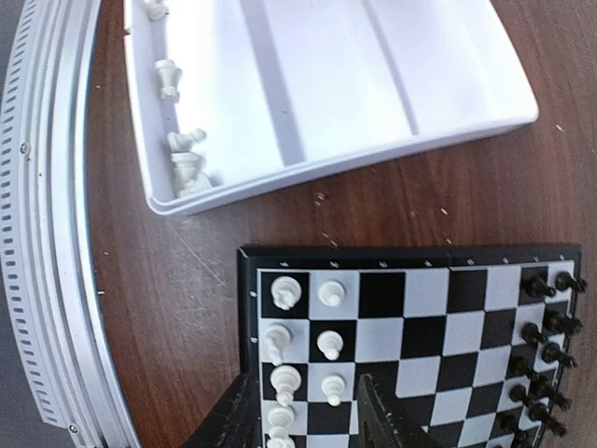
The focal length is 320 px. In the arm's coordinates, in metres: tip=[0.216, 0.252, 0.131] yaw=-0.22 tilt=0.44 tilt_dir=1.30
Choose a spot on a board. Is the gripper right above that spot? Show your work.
Board: at (486, 289)
Going straight down, the gripper lands at: (304, 311)
Offset right in the image ≈ 0.131 m
Offset up in the image ≈ 0.006 m
Image right, in the arm's axes = (cos(yaw), sin(yaw)) = (cos(-0.22), sin(-0.22)) = (0.976, -0.218)
Image up, in the arm's axes = (-sin(yaw), cos(yaw)) = (0.218, 0.976)
Move = offset right * image right + offset up * image up = 0.131 * (0.976, -0.218) + 0.006 * (0.218, 0.976) = (0.129, -0.023) m
Goal = tip + move = (0.216, 0.252) + (0.129, -0.023) = (0.345, 0.229) m
Length of the move = sqrt(0.129^2 + (-0.023)^2) = 0.131 m
Lined up (within 0.02 m)? 0.131 >= 0.02, so no
